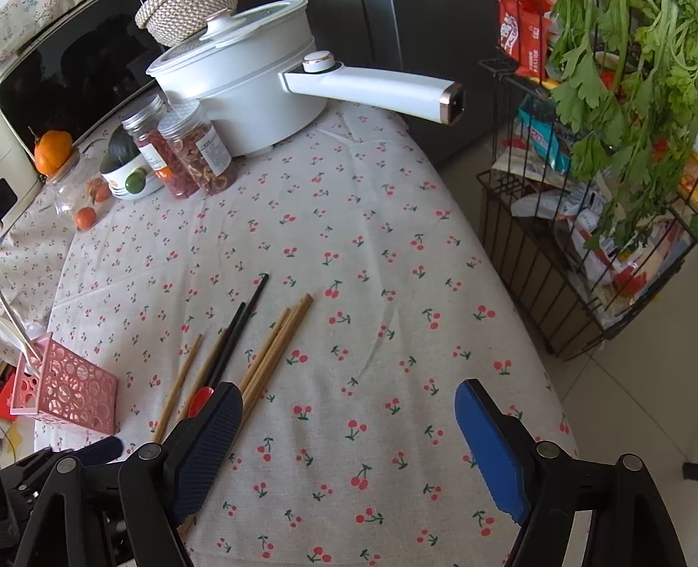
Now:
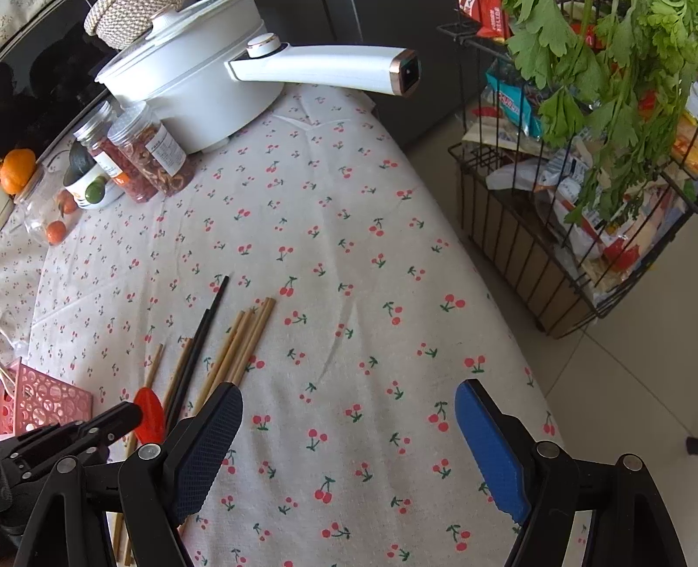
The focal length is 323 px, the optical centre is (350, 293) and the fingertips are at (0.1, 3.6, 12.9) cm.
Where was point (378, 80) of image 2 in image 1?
[427, 108]
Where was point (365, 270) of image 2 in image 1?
[406, 279]
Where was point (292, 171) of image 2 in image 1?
[336, 183]
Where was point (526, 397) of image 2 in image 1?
[545, 398]
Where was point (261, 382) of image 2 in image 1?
[303, 374]
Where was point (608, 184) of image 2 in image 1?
[623, 216]
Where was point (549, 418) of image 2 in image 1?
[564, 418]
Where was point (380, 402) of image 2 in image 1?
[417, 397]
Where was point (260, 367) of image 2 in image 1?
[303, 361]
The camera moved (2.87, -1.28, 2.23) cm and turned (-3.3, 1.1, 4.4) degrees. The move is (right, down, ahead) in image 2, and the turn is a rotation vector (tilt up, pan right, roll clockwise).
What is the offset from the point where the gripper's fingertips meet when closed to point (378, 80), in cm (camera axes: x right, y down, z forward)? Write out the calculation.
Match in image 1: (427, 108)
Lens distortion: too large to triangulate
Depth by eye ≈ 21.5 cm
Right of the camera ≈ 2.2 cm
Down from the camera ≈ -16.9 cm
Offset = (right, down, depth) − fingertips = (2.2, -16.9, 21.5) − (0.1, 3.6, 12.9) = (2.1, -20.5, 8.6) cm
Between the fingers? no
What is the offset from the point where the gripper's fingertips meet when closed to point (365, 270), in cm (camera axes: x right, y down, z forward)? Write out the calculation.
Match in image 1: (406, 279)
Lens distortion: small
Without the rotation = (406, 279) rotated by (3.3, -1.1, -4.4) degrees = (398, 256)
Shift in x = 398 − 365 = 33 px
Pixels from centre = 398 − 350 = 48 px
Depth = (focal length × move right − pixels from centre × move ahead) / shift = (323 × 2.87 − 48 × 2.23) / 33 = (927.01 − 107.04) / 33 = 819.97 / 33 = 24.8 cm
Right of the camera = (x − centre x) × depth / focal length = (365 − 350) × 24.8 / 323 = 1.2 cm
Down from the camera = (y − centre y) × depth / focal length = (270 − 293) × 24.8 / 323 = -1.8 cm
Offset = (right, down, depth) − fingertips = (1.2, -1.8, 24.8) − (0.1, 3.6, 12.9) = (1.1, -5.4, 11.9) cm
Between the fingers? no
